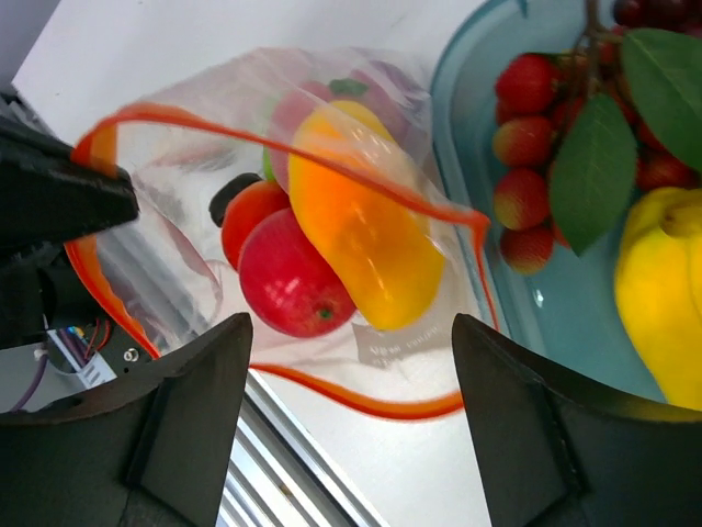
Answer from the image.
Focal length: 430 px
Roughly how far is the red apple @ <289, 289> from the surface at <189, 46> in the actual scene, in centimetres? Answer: 32.3 cm
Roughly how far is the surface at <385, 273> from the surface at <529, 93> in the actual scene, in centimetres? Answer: 15.8 cm
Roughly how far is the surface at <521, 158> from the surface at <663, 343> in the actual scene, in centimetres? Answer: 14.4 cm
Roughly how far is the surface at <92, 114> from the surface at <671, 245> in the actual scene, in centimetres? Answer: 53.6 cm
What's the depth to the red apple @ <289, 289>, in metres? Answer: 0.232 m
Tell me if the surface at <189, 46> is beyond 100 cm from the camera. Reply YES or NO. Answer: NO
